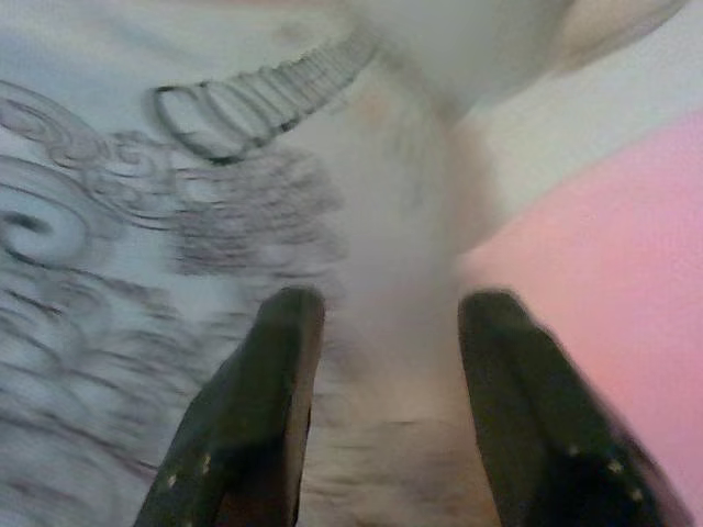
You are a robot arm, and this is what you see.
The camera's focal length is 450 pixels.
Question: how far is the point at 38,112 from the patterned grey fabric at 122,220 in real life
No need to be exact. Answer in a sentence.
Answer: The distance is about 2 inches.

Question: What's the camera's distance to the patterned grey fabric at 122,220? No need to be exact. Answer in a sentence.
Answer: It's roughly 7 inches from the lens.

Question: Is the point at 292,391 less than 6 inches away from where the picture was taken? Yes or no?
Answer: Yes.

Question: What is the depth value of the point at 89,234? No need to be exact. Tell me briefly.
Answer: About 6 inches from the camera.

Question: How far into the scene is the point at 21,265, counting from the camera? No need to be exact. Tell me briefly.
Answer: Somewhere near 5 inches.

